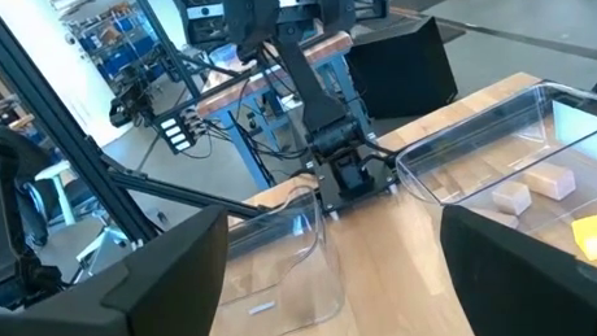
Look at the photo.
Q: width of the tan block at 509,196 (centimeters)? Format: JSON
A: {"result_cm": 4.5}
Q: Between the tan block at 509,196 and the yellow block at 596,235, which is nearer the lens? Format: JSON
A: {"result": "yellow block"}
